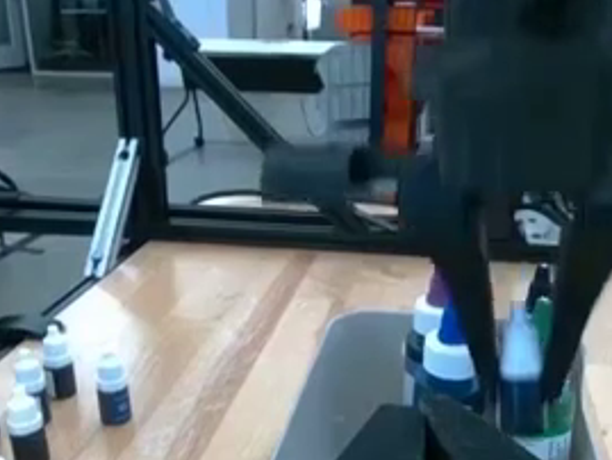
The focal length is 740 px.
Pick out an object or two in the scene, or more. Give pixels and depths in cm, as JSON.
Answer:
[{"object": "tray", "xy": [340, 395], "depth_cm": 41.1}]

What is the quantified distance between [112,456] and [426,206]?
270mm

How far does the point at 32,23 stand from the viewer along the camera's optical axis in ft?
16.701

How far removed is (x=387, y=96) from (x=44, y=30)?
3273mm

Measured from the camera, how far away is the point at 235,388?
0.497m

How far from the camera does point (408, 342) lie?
383 millimetres

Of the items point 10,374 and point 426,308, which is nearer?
point 426,308

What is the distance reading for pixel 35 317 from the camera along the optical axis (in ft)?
1.963

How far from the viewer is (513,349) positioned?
277 mm

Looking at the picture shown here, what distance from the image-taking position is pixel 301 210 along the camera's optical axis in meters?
0.826

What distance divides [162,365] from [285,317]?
117mm

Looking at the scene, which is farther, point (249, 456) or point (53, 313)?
point (53, 313)

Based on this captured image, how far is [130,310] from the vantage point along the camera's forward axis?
0.626 m

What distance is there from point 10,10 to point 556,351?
5.364 metres

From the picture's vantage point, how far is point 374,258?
29.10 inches

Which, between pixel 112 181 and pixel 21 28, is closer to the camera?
pixel 112 181

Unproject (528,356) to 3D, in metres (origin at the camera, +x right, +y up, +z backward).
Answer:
(0.084, -0.048, -0.272)

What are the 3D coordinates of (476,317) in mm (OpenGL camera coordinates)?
(60, -31, -256)
